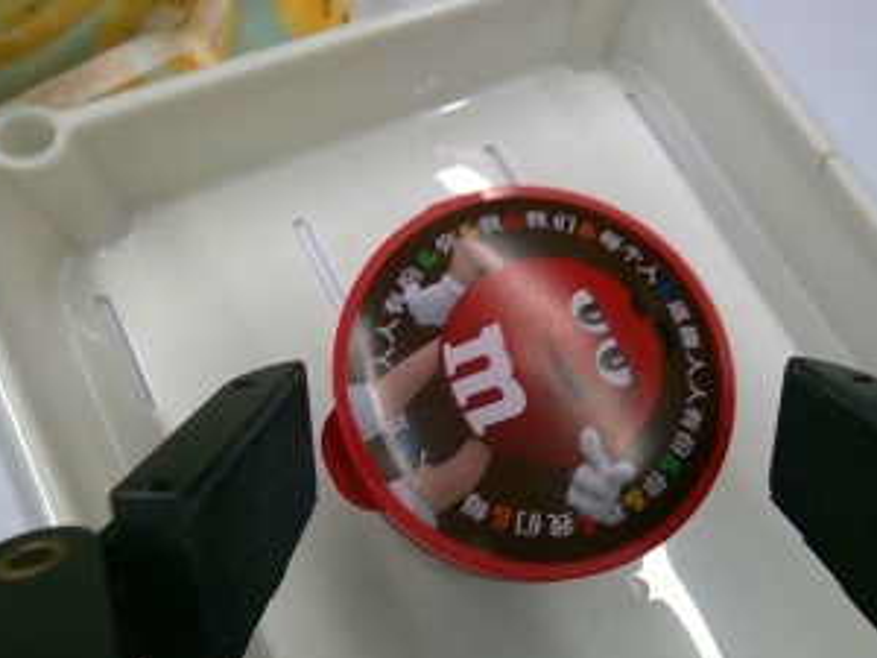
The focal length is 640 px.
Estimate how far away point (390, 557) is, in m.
0.159
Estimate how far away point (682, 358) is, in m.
0.103
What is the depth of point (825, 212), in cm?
18.3
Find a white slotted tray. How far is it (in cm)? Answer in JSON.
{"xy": [165, 217], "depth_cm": 17.7}
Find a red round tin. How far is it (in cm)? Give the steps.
Location: (527, 431)
Edge pixels: (506, 578), (561, 190)
Size in pixels = sqrt((561 - 506)^2 + (578 - 190)^2) = 392 px
Actual size: about 6.3 cm
Distance = focal length * actual size / size in pixels = 640 * 6.3 / 392 = 10.3 cm
